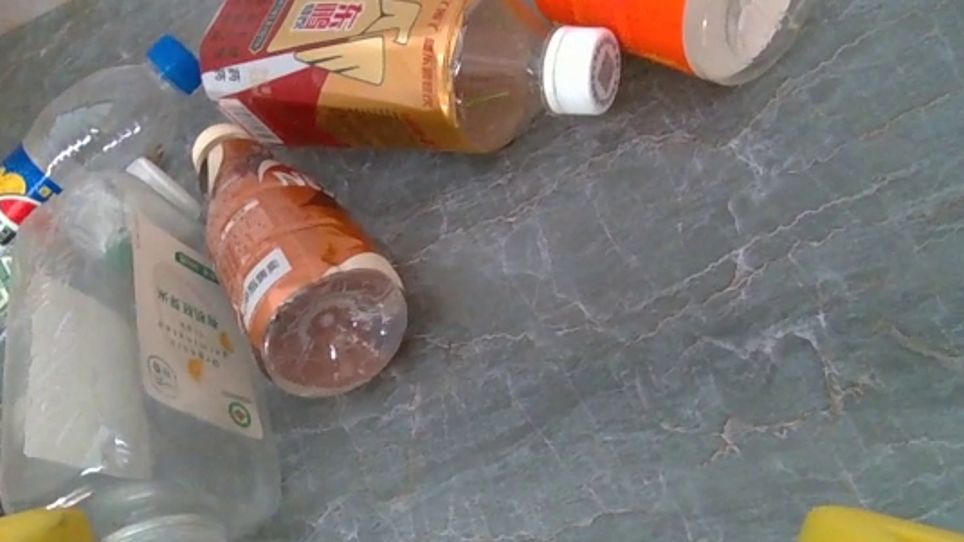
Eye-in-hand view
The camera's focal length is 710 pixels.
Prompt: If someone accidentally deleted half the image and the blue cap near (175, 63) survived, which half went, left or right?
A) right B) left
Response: A

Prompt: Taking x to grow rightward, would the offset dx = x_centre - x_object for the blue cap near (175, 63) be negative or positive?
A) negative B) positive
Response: B

